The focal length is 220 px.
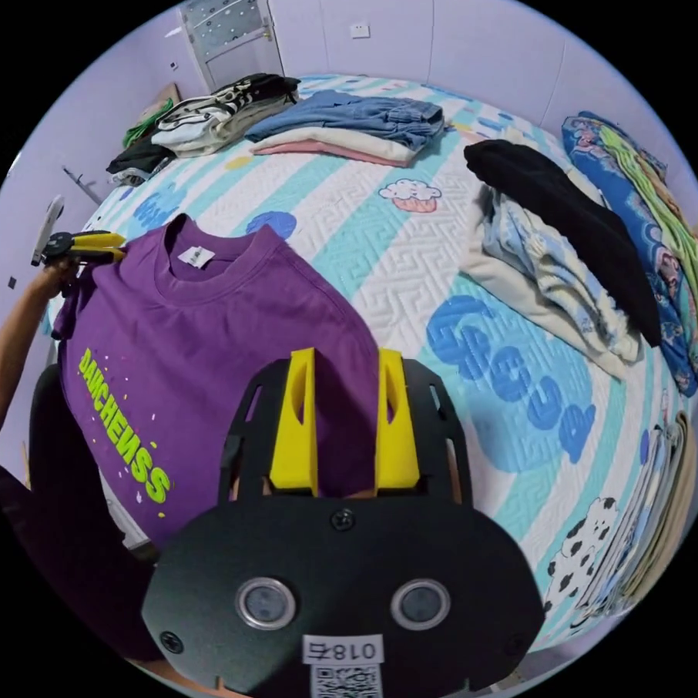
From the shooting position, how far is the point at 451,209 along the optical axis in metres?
0.217

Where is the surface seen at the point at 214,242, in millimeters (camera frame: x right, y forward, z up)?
(-160, 212, 128)

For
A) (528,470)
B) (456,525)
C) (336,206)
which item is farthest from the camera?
(336,206)

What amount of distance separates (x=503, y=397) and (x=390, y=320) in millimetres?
124

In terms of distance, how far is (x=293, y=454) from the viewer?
0.066 metres

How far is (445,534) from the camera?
0.128 feet

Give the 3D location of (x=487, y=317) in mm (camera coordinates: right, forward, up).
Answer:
(134, 185, 31)

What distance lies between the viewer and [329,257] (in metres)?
0.205

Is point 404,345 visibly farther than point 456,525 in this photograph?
Yes

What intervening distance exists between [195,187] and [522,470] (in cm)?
63.2

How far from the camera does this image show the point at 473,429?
0.505 ft

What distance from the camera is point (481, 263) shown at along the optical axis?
17.8 cm

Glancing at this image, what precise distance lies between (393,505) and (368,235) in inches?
9.04

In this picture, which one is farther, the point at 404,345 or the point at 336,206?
the point at 336,206

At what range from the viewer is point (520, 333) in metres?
0.180

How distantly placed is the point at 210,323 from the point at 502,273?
28.6cm

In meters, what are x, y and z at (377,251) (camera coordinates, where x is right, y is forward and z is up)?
(0.028, 0.204, 0.098)

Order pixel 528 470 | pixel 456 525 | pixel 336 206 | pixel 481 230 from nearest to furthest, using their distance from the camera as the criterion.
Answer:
pixel 456 525 < pixel 528 470 < pixel 481 230 < pixel 336 206

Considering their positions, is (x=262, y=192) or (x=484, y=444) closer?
(x=484, y=444)

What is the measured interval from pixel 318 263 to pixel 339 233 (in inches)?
1.74

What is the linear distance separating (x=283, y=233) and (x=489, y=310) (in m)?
0.236

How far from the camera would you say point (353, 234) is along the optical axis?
212 mm

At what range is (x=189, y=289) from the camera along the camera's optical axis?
0.620 ft
